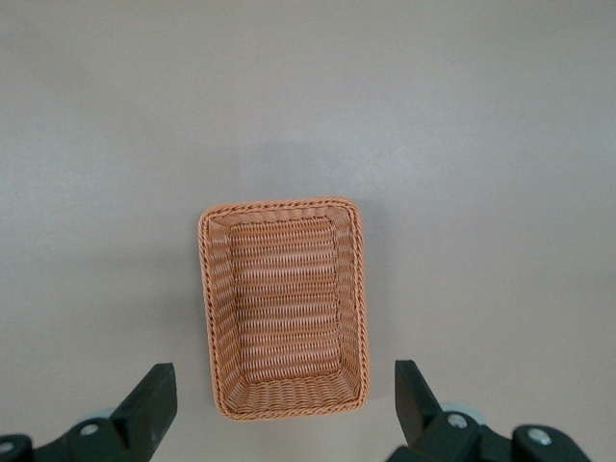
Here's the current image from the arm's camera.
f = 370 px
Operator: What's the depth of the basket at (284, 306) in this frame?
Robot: roughly 628mm
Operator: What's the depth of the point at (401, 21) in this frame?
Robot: roughly 591mm
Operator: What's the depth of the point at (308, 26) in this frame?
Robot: roughly 589mm
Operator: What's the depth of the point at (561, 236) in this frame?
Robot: roughly 627mm
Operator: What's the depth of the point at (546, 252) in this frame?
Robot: roughly 629mm
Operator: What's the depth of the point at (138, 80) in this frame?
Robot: roughly 592mm
